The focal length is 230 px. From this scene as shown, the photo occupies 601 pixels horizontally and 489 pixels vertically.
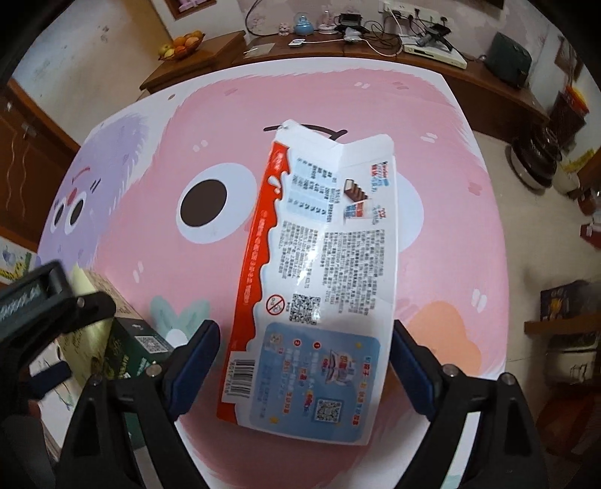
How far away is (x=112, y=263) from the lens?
6.25 inches

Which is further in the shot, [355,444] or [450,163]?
[450,163]

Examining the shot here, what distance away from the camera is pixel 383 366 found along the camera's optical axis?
0.094 m

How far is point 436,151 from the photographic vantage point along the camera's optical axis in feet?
0.476

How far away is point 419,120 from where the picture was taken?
0.514ft

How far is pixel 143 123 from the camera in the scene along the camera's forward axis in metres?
0.221

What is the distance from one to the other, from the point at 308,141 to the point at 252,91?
0.142 m

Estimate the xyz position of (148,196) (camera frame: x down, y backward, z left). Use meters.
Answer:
(-0.058, -0.172, 0.141)

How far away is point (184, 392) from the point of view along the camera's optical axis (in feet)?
0.225

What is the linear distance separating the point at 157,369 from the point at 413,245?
0.479 feet

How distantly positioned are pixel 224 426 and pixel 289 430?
0.165 ft

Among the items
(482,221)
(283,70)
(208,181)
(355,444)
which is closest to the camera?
(355,444)

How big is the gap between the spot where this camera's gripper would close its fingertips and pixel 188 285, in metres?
0.080

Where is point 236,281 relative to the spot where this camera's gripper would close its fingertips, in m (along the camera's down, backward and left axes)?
(-0.023, -0.007, 0.041)

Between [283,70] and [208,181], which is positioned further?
[283,70]

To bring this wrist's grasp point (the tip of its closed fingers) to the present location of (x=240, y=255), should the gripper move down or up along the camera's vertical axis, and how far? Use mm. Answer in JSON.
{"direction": "up", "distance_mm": 39}

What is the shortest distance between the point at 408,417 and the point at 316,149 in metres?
0.168

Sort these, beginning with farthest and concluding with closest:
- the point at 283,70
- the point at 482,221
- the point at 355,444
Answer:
the point at 283,70 → the point at 482,221 → the point at 355,444

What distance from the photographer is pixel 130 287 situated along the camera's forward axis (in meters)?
0.148

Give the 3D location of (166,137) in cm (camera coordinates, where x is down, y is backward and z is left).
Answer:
(-13.5, -19.6, 15.0)

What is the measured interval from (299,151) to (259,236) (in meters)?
0.056

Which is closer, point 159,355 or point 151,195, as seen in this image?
point 159,355

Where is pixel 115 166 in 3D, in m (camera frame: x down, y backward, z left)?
(-0.118, -0.203, 0.237)

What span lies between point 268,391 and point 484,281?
0.145 metres

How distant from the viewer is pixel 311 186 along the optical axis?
0.404 feet

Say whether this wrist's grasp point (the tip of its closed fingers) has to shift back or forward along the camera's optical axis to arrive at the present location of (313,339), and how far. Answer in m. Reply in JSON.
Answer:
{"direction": "back", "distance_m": 0.022}

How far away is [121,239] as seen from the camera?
0.538 ft
